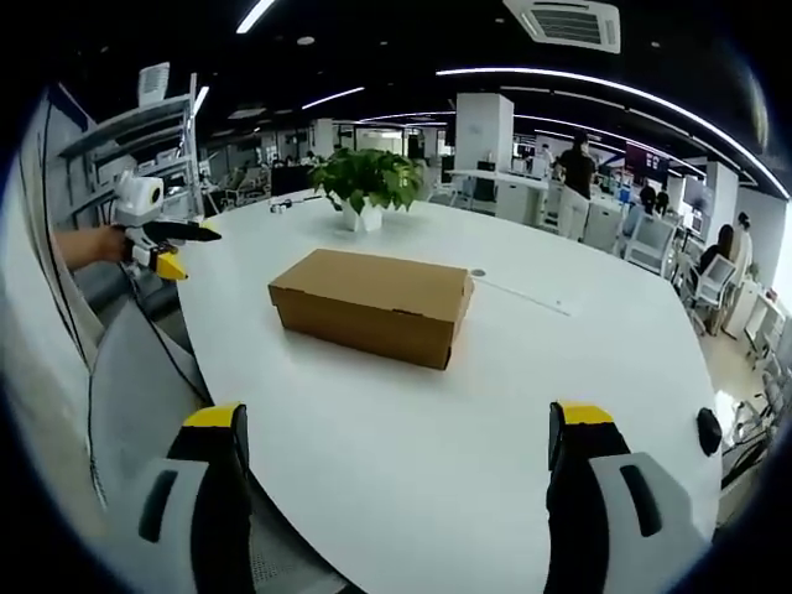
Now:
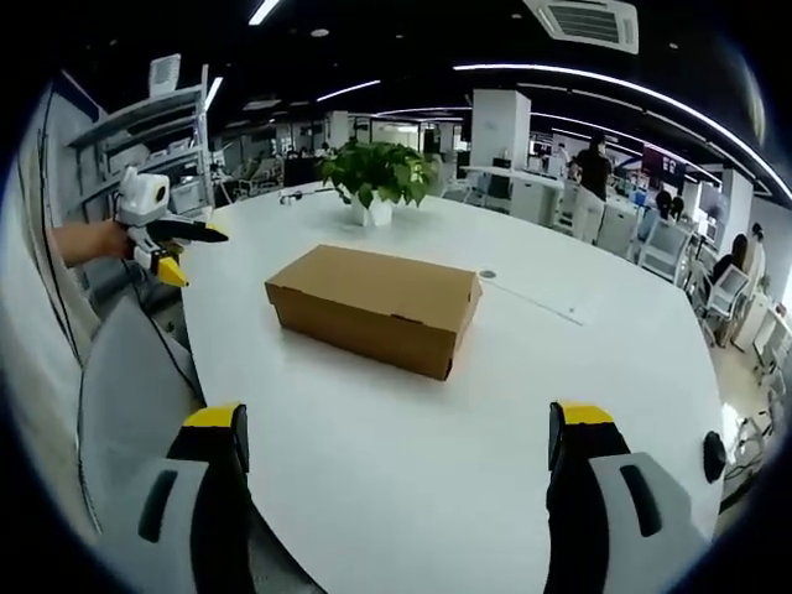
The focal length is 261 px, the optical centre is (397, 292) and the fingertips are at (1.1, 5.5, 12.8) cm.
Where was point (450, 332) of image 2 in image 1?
[448, 322]
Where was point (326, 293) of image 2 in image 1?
[328, 293]
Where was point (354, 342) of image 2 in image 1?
[357, 338]
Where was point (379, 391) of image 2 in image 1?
[380, 384]
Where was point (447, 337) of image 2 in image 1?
[445, 327]
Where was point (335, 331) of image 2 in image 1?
[339, 329]
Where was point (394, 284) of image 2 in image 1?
[392, 282]
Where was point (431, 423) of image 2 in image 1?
[434, 410]
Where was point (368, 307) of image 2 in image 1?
[370, 303]
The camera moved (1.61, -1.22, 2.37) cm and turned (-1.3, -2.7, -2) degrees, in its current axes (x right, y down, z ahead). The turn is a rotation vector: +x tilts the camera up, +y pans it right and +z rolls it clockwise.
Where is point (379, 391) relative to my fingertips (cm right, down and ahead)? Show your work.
Match in image 1: (380, 384)
Lens distortion: too large to triangulate
Depth by eye ≈ 31.9 cm
Right of the camera ≈ -2.3 cm
Down from the camera ≈ 12.8 cm
From the fingertips = (right, down, depth) − fingertips = (-2.3, 12.8, 31.9) − (1.1, 5.5, 12.8) = (-3.4, 7.3, 19.1) cm
Between the fingers? no
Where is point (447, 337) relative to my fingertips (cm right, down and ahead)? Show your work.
Match in image 1: (445, 327)
Lens distortion: small
Without the rotation = (445, 327) rotated by (1.3, 2.7, 2) degrees = (457, 323)
Disparity in y = 323 − 337 = -14 px
Pixels from centre = 323 − 292 = 31 px
Depth = (focal length × move down − pixels from centre × move ahead) ÷ disparity = (261 × (-1.22) − 31 × 2.37) ÷ (-14) = (-318.42 − 73.47) ÷ (-14) = -391.89 ÷ (-14) = 28.0 cm
Right of the camera ≈ 5.5 cm
Down from the camera ≈ 4.9 cm
From the fingertips = (right, down, depth) − fingertips = (5.5, 4.9, 28.0) − (1.1, 5.5, 12.8) = (4.4, -0.6, 15.2) cm
Between the fingers? no
